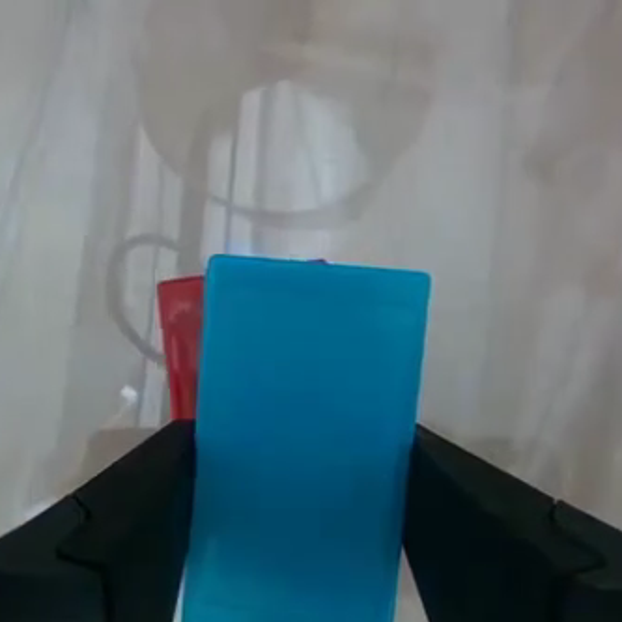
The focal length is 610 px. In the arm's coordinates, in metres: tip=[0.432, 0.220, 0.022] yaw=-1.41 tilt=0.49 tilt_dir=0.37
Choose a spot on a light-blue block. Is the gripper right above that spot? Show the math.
Light-blue block: pixel (309, 449)
Spot straight below the gripper: (291, 447)
Gap right in the picture ≈ 0.003 m
Gap up in the picture ≈ 0.000 m
Picture right, in the arm's axes = (cos(yaw), sin(yaw)) = (cos(-1.41), sin(-1.41)) = (0.160, -0.987)
Picture up, in the arm's axes = (-sin(yaw), cos(yaw)) = (0.987, 0.160)
Move = gap right * picture right + gap up * picture up = 0.003 * (0.160, -0.987) + 0.000 * (0.987, 0.160) = (0.000, -0.003) m
New position = tip + move = (0.432, 0.220) + (0.000, -0.003) = (0.432, 0.217) m
Length of the move = sqrt(0.000^2 + (-0.003)^2) = 0.003 m
Lined up (within 0.02 m)? 0.003 < 0.02, so yes
